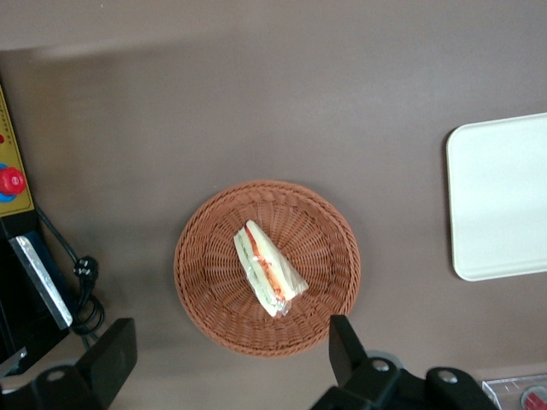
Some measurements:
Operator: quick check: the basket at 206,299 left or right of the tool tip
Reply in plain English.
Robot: The lateral correction needed for the basket at 206,299 is to the left.
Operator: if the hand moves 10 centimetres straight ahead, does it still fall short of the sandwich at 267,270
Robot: yes
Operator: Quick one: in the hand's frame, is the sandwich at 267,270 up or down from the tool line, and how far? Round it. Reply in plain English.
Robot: In the gripper frame, the vertical correction needed to align with the sandwich at 267,270 is 9 centimetres down.
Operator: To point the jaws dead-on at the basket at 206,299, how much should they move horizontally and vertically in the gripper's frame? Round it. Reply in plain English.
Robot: The sideways and vertical offset from the gripper's axis to the basket at 206,299 is 10 centimetres left and 16 centimetres down.
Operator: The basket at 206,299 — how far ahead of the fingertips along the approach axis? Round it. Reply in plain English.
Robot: The approach-axis offset between the TCP and the basket at 206,299 is 38 centimetres.
